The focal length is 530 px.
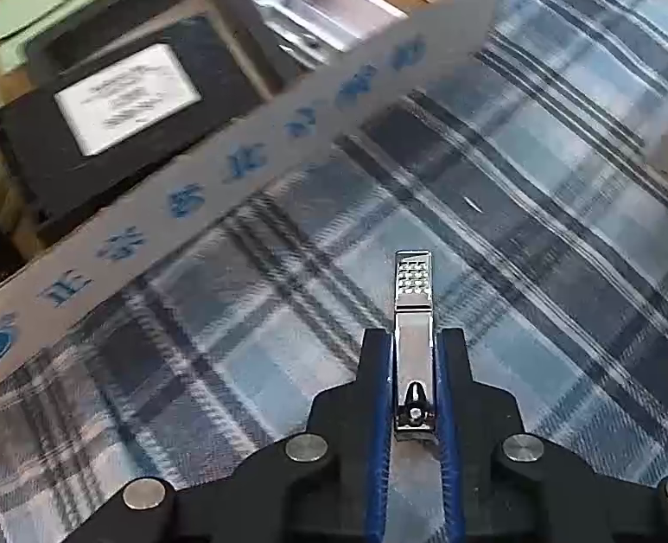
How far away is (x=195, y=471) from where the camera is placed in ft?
0.412

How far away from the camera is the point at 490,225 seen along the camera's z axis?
14.5cm

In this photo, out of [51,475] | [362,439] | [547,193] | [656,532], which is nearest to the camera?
[656,532]

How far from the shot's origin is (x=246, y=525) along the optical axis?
68 millimetres

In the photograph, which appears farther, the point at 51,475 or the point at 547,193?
the point at 547,193

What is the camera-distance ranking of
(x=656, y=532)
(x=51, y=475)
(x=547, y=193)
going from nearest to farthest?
(x=656, y=532) → (x=51, y=475) → (x=547, y=193)

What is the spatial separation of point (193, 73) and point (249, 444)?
93 millimetres

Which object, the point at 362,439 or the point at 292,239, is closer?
the point at 362,439

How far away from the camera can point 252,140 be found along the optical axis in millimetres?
126

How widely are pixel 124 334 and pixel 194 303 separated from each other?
0.022 m

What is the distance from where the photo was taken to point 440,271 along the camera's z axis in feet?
0.462

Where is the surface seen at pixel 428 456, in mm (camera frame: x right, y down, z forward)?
(22, 46, 123)

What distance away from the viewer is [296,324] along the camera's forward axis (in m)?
0.139

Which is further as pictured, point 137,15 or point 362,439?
point 137,15

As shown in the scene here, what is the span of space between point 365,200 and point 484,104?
5.2cm

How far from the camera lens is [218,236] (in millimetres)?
150

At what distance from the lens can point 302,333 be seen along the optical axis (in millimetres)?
138

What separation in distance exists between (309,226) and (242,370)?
44 millimetres

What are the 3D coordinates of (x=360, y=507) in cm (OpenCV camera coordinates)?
(0.3, 3.6, 7.6)

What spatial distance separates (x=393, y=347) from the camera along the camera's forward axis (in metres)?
0.119

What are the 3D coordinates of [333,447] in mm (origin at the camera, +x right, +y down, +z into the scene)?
(-1, 29, 85)

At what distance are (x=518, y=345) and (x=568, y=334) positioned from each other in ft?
0.047

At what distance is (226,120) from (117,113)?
0.090 ft
